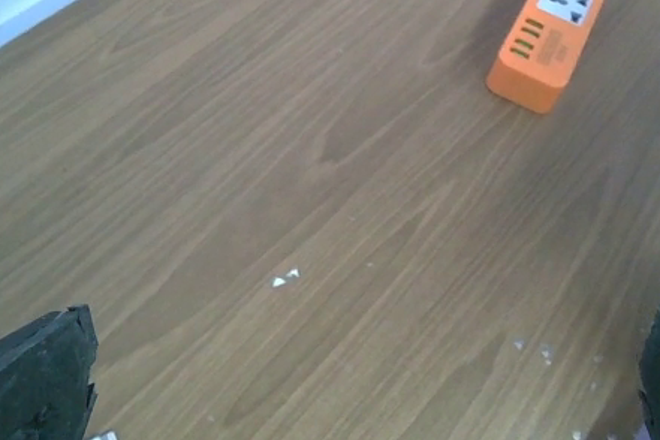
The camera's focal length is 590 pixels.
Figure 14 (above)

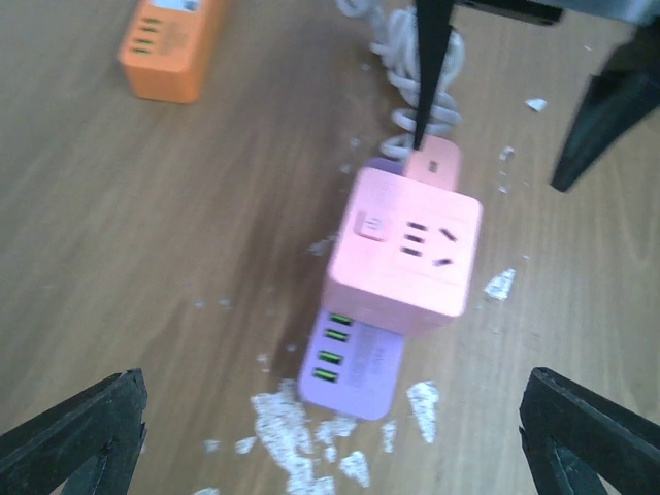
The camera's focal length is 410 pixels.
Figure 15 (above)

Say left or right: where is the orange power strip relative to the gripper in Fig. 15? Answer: left
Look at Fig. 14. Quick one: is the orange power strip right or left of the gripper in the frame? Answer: right
